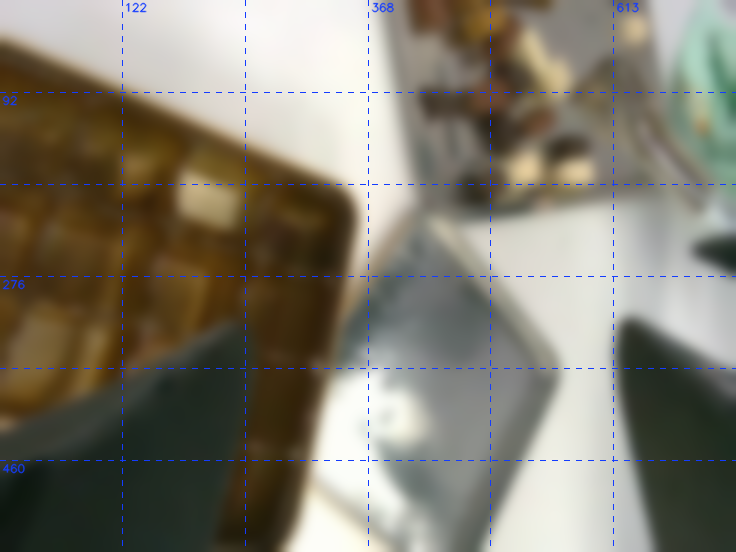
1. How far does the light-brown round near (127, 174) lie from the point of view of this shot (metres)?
0.289 meters
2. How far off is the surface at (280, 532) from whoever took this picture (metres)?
0.298 meters
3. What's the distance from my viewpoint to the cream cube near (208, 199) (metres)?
0.312 meters
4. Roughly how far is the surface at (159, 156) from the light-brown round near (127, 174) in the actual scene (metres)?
0.016 meters
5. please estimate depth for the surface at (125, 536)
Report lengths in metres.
0.094 meters
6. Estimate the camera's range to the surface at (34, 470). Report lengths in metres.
0.075 meters
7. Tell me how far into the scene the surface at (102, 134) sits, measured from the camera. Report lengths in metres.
0.282 meters
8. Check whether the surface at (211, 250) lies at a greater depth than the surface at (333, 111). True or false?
false
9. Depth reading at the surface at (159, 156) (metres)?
0.294 meters
